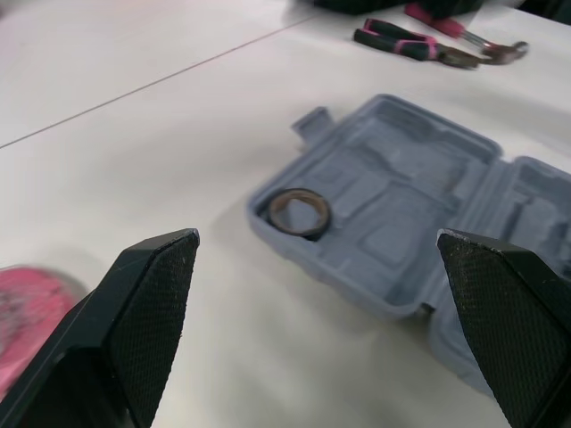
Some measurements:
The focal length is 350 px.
How far into the scene is the black tape roll @ [300, 209], counting from the camera?
0.238 m.
depth of pixel [314, 216]
0.236 m.
Compared to pixel [487, 301], how much farther from the lens is pixel [525, 237]?
0.159 m.
I need to know: is pixel [252, 260] nearer the camera than pixel [131, 399] is? Write 1 for yes and 0 for no.
0
Identify the one closer to the camera: pixel [128, 271] or pixel [379, 252].
Pixel [128, 271].
Estimate the real-world distance between pixel [252, 260] and the black tape roll @ [300, 209].
0.048 m.
